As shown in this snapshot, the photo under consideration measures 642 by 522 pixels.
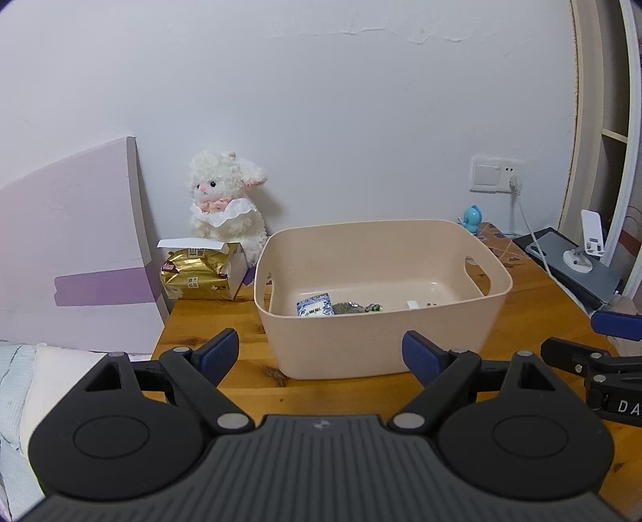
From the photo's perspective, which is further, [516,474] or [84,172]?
[84,172]

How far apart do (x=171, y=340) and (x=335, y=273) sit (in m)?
0.286

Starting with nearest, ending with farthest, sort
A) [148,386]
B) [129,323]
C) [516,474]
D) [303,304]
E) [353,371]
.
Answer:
[516,474]
[148,386]
[353,371]
[303,304]
[129,323]

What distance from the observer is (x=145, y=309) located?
64.1cm

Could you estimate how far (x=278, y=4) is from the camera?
43.9 centimetres

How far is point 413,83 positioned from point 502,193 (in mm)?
382

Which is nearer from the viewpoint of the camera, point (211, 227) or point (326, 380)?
point (326, 380)

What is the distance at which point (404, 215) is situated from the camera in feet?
2.318

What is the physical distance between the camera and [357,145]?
615 millimetres

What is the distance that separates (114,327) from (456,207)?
96.0cm

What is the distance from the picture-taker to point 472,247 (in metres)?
0.402

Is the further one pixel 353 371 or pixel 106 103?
pixel 106 103

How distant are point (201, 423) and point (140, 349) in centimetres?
81.8

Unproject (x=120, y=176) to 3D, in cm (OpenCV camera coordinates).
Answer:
(-44.0, -18.7, 53.3)

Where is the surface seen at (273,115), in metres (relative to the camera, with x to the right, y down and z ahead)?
(-0.100, -0.302, 0.568)

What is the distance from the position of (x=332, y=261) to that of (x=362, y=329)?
203mm

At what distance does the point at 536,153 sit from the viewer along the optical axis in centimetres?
63.4

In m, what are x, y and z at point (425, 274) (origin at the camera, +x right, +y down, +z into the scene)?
(0.177, 0.022, 0.491)

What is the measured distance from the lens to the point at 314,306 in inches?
15.63

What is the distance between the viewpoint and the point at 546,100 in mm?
554

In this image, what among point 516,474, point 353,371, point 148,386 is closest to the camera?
point 516,474

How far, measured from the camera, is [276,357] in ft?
1.090

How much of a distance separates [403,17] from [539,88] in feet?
1.367
